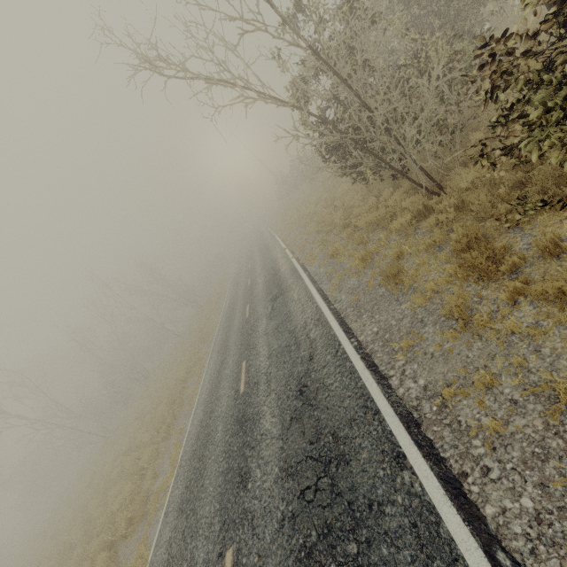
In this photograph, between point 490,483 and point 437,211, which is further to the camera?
point 437,211

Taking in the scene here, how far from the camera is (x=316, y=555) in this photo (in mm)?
3590

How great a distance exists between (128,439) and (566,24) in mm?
25788

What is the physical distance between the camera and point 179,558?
5.87m

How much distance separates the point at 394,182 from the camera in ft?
32.1

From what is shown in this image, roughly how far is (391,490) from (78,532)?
59.7 feet

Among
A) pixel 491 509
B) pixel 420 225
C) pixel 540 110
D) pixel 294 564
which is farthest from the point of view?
pixel 420 225

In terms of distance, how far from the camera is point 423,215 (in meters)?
7.41

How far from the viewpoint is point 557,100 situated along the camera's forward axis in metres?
3.12

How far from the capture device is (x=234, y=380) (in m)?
9.95

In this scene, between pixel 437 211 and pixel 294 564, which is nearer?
pixel 294 564

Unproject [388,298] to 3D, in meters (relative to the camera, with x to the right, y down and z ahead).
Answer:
(2.34, 0.33, 6.32)

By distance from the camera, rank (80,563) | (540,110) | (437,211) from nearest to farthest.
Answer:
(540,110), (437,211), (80,563)

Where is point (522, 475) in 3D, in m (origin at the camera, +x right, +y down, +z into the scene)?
(2.31, 1.86, 2.74)

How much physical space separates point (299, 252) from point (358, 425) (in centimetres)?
1145

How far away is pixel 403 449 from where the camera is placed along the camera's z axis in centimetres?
366

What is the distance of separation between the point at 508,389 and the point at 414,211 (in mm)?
5307

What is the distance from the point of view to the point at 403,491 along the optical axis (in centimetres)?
333

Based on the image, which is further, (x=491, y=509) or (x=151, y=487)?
(x=151, y=487)

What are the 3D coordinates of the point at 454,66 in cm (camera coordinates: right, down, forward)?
(461, -586, 767)

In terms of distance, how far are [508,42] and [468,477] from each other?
5210 millimetres

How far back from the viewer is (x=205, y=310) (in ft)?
106

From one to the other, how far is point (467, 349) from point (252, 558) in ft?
14.8
